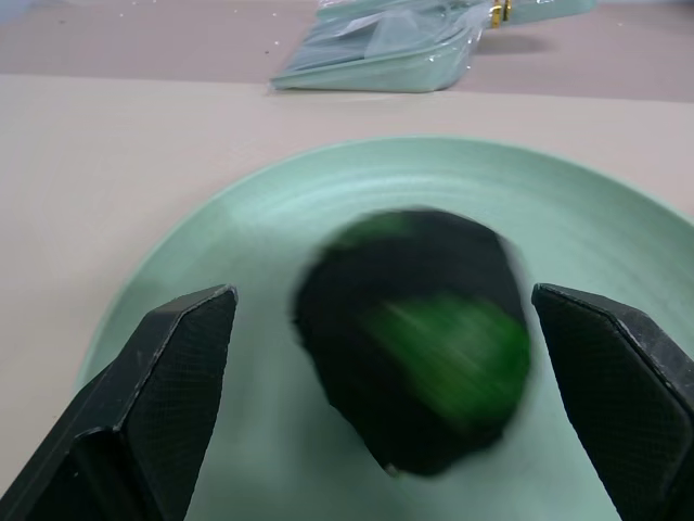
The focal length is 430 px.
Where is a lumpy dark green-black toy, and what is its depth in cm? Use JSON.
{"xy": [410, 320], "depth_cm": 8.4}
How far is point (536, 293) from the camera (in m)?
0.10
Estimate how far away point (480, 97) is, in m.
0.24
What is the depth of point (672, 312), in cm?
13.3
